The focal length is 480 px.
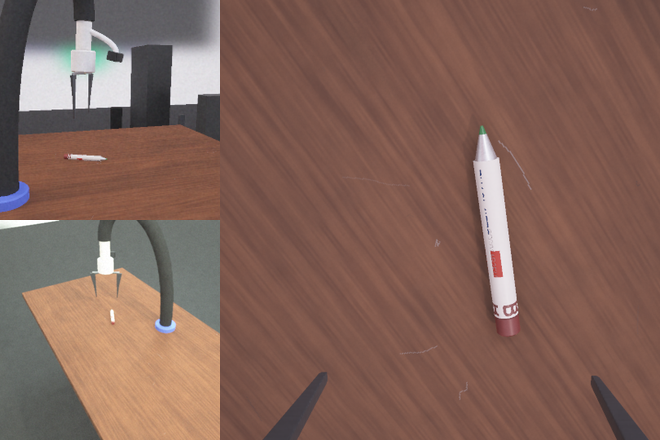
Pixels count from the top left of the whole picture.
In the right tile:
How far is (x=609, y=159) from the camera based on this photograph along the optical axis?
10.39 inches

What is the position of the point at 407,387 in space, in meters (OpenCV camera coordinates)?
(-0.021, 0.106, 0.304)

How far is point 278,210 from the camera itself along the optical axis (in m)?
0.279

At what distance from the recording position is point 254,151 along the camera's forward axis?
0.890 feet

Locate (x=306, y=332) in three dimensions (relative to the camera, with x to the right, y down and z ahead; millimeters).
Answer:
(-81, 68, 297)

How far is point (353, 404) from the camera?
30.8 cm

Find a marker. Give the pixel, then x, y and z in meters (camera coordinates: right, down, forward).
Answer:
(496, 237), at (0.031, 0.009, 0.263)

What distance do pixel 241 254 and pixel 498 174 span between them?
157 millimetres

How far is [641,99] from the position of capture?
0.837 feet

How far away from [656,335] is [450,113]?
0.185 m

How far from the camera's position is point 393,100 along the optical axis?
0.857ft

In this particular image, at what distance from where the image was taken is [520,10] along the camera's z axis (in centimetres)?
24.7

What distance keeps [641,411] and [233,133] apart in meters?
0.299

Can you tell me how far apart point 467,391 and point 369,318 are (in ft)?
0.256

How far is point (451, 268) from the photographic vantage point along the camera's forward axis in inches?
11.17
